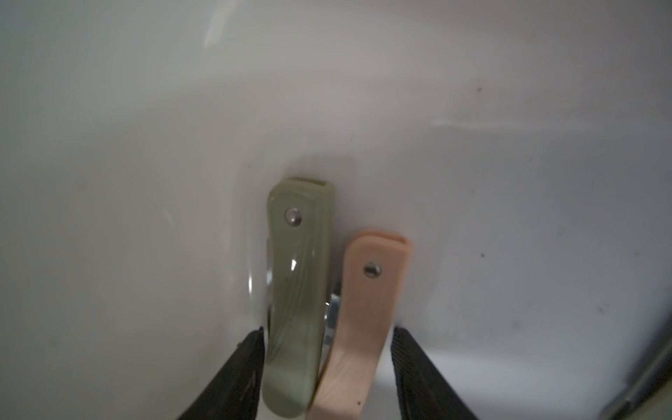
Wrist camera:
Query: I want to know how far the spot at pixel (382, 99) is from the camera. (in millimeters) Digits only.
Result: 73
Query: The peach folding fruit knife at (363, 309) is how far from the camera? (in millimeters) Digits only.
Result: 86
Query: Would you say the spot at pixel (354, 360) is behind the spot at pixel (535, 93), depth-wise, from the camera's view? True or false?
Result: true
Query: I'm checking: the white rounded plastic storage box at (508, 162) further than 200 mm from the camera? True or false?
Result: false
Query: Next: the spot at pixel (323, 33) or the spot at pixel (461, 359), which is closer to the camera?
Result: spot at pixel (323, 33)
